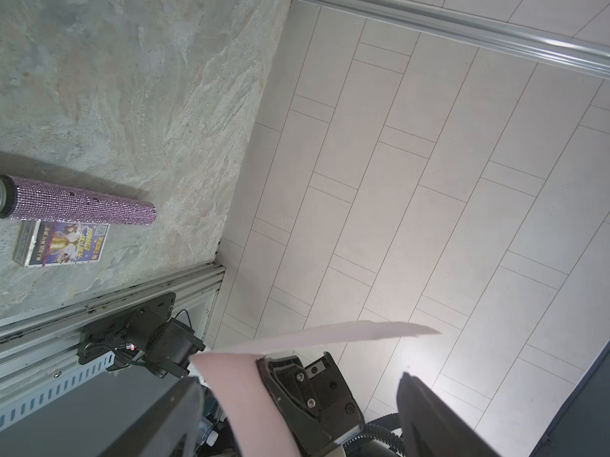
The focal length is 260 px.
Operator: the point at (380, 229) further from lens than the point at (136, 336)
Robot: Yes
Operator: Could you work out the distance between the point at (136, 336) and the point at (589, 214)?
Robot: 36.9 inches
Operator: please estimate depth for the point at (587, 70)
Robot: 20.1 inches
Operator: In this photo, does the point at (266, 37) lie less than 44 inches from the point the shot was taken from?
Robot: Yes
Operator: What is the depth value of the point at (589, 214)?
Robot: 21.3 inches
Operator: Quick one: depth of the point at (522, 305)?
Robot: 22.9 inches
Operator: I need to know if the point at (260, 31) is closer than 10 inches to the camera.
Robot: No
